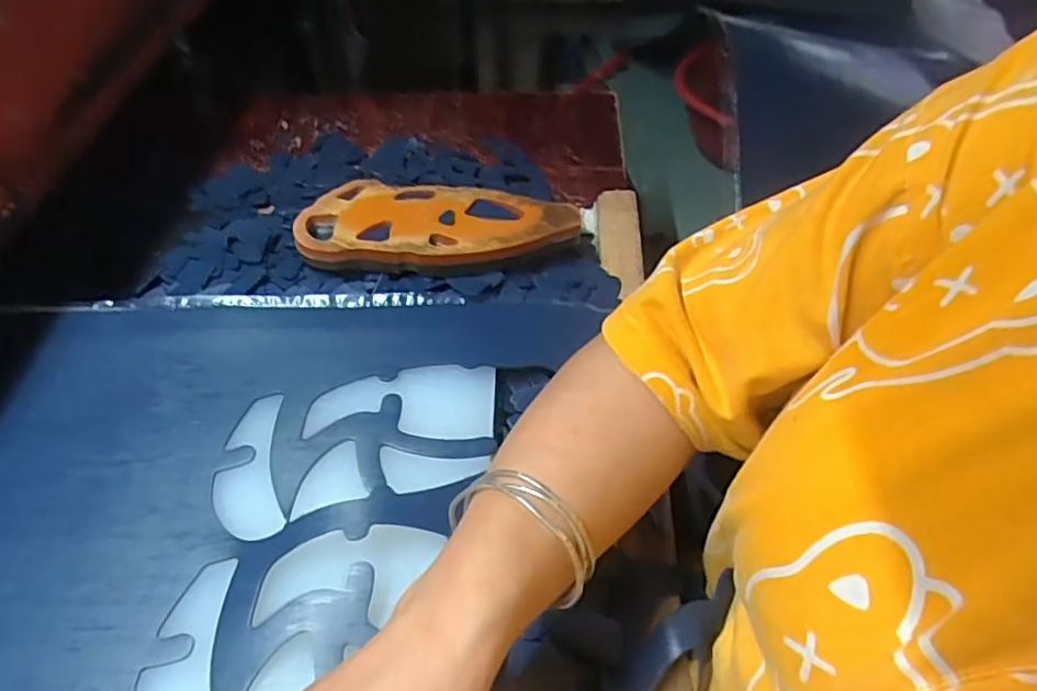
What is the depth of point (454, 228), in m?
0.525
